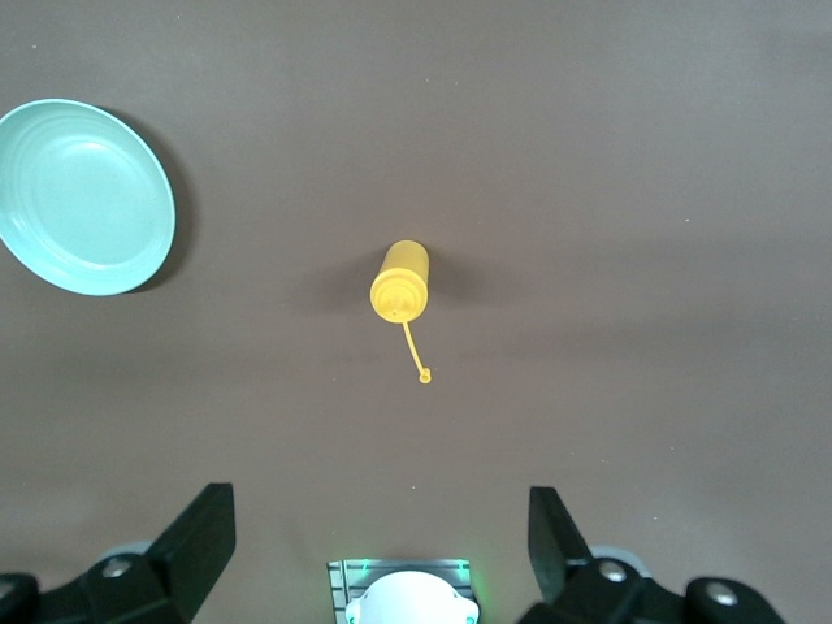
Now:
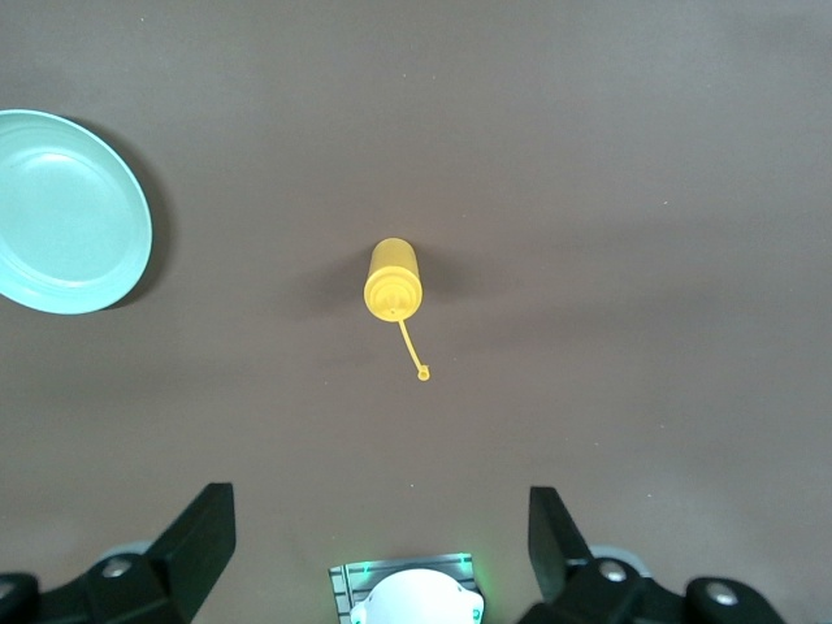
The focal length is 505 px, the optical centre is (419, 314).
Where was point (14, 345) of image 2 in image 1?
[43, 321]
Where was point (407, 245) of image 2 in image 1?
[421, 248]
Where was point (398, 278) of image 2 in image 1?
[404, 280]
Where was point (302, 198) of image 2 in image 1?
[320, 196]
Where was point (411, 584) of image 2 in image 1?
[407, 586]
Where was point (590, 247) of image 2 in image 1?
[606, 261]
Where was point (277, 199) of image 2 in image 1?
[297, 196]
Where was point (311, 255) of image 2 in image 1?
[326, 252]
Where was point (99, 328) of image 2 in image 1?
[121, 310]
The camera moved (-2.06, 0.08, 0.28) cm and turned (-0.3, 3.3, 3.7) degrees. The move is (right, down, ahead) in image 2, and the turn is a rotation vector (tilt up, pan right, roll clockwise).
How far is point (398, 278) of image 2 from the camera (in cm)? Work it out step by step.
Same point in image 1: (404, 280)
Lens distortion: small
Corrected for the turn = (404, 280) rotated by (0.3, -3.3, -3.7) degrees = (373, 279)
Disparity in x = 373 - 398 = -25 px
Pixels from centre = 373 - 419 = -46 px
Depth = (focal length * move right - pixels from centre * move ahead) / disparity = (505 * (-2.06) - (-46) * 0.28) / (-25) = (-1040.3 - (-12.88)) / (-25) = -1027.42 / (-25) = 41.1 cm
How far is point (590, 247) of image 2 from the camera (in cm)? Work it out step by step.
Same point in image 1: (606, 261)
Lens distortion: small
Corrected for the turn = (606, 261) rotated by (0.3, -3.3, -3.7) degrees = (570, 249)
Disparity in x = 570 - 590 = -20 px
Pixels from centre = 570 - 419 = 151 px
Depth = (focal length * move right - pixels from centre * move ahead) / disparity = (505 * (-2.06) - 151 * 0.28) / (-20) = (-1040.3 - 42.28) / (-20) = -1082.58 / (-20) = 54.1 cm
